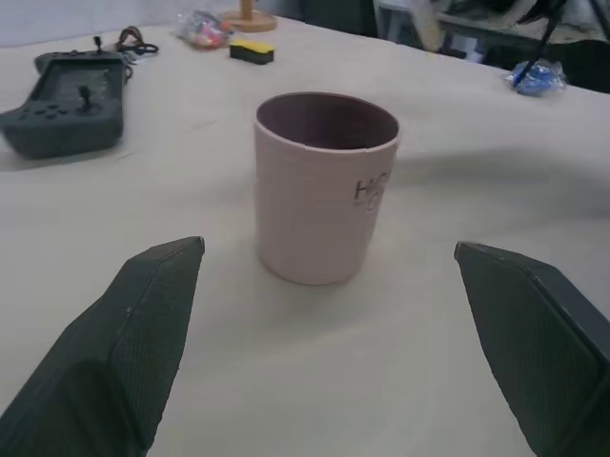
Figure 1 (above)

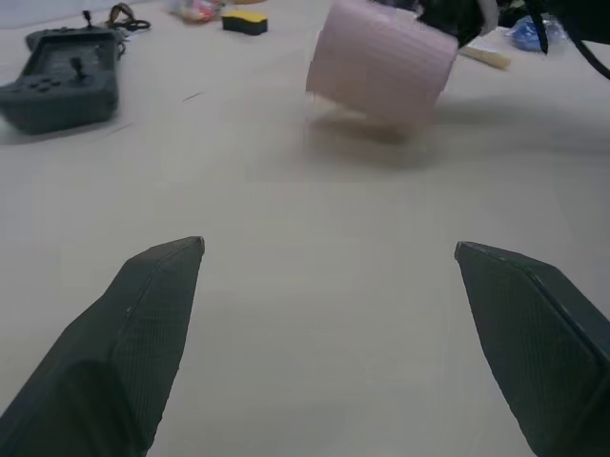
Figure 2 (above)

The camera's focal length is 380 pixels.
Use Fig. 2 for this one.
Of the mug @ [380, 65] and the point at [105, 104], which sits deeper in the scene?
point at [105, 104]
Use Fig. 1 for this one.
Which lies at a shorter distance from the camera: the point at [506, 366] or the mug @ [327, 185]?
point at [506, 366]
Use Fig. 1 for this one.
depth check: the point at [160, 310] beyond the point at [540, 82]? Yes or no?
no
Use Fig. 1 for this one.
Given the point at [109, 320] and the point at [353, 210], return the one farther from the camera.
point at [353, 210]
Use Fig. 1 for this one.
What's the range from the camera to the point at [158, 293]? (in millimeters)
72
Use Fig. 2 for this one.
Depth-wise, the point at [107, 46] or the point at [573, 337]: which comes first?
point at [573, 337]
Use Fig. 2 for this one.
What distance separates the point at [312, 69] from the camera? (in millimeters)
290
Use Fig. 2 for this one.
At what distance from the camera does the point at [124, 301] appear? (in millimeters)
65
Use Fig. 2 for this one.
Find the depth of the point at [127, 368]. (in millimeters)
60
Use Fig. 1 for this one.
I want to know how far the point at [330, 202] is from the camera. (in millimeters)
190
